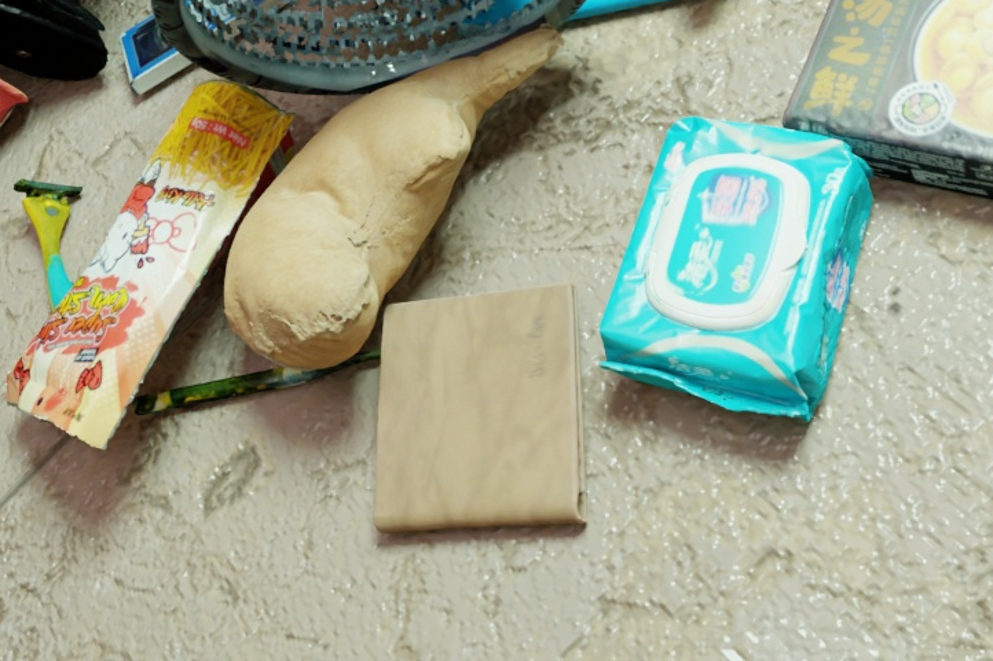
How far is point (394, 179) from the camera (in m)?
0.610
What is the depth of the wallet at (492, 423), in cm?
59.7
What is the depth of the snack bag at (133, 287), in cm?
69.7
